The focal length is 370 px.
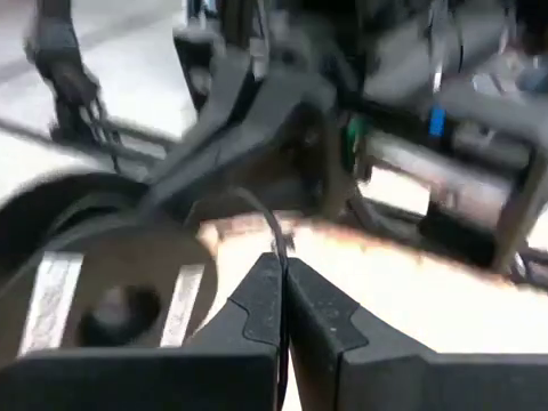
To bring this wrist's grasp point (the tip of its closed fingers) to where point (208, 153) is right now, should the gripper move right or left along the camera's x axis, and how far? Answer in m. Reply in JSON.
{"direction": "left", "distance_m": 0.026}

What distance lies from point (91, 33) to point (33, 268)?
345.2 centimetres

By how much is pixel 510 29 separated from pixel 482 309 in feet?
1.23

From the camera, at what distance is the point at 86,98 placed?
528mm

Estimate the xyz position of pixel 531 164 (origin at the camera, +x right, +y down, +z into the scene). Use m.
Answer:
(0.071, -0.011, 0.107)

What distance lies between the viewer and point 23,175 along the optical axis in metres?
1.54

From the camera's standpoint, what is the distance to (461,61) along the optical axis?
173 mm

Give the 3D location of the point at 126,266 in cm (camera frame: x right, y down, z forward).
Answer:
(-4.8, 2.0, 11.7)

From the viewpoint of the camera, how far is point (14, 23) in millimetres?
2789

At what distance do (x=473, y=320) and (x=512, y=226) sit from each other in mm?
405

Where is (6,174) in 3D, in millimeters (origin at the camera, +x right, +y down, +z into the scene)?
(-1176, -138, 1527)

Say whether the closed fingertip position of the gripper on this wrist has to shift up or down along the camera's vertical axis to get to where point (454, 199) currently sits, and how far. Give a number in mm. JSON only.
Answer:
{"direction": "up", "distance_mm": 21}

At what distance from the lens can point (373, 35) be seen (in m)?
0.14

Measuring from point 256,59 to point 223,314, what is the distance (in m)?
0.12

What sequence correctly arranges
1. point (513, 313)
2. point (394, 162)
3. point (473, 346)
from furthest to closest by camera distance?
point (513, 313) > point (473, 346) > point (394, 162)

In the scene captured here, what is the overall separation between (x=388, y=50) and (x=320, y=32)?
0.03 meters

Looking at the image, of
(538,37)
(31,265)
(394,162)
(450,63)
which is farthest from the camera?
(538,37)

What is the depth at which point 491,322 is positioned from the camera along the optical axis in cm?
46.1

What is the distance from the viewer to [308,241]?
0.51m

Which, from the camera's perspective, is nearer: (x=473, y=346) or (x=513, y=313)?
(x=473, y=346)

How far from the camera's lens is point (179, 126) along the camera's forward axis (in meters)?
2.08

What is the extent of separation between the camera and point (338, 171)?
13.8 cm

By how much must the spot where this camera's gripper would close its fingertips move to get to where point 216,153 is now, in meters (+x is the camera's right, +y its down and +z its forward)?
(-0.023, -0.037, 0.020)

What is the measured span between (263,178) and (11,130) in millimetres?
2130

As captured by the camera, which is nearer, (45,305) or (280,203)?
(45,305)

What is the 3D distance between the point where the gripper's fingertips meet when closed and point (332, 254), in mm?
396

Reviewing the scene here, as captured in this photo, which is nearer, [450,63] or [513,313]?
[450,63]
